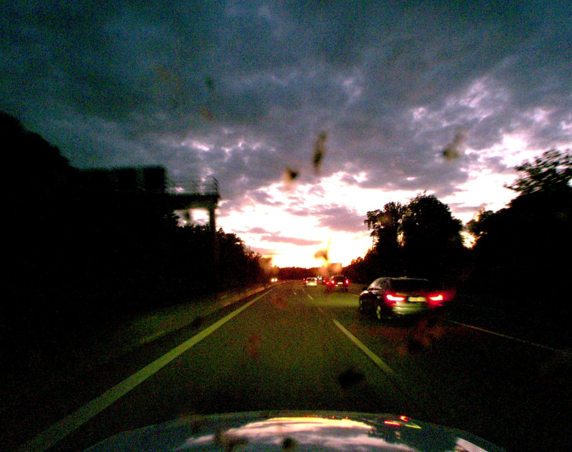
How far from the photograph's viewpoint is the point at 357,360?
19.3ft

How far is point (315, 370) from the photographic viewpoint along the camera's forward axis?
5.34m

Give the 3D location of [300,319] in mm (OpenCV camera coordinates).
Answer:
(464, 3081, 11628)

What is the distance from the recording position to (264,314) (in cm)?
1332

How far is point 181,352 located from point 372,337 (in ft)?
14.0

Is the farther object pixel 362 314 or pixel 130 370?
pixel 362 314

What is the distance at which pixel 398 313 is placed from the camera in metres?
9.59

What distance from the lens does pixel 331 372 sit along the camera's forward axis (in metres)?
5.19

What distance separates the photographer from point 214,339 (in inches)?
315

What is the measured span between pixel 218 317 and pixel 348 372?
8177 mm

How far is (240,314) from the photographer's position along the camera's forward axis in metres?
13.6

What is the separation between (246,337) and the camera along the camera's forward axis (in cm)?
836

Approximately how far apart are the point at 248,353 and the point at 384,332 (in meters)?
3.92

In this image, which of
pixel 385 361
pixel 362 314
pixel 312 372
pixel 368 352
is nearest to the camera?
pixel 312 372

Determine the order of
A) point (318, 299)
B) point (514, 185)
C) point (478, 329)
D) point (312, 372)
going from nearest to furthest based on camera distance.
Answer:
point (312, 372) → point (478, 329) → point (318, 299) → point (514, 185)

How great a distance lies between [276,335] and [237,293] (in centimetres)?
1573

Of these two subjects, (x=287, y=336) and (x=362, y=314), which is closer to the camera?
(x=287, y=336)

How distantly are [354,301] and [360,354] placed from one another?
13913 millimetres

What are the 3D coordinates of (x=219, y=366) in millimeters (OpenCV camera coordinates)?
(-1076, 2250, 5579)

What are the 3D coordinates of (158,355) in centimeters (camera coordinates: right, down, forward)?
(-239, 237, 644)

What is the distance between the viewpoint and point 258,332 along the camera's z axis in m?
9.10

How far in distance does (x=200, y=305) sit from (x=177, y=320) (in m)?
3.52

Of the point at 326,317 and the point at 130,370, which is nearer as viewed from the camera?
the point at 130,370
